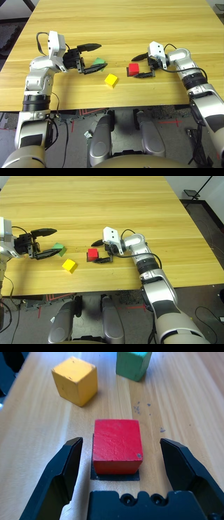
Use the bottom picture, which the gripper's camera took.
The red block at 117,444 width (m)?
=> 0.039 m
Depth reading at the red block at 117,444 (m)?
=> 0.112 m
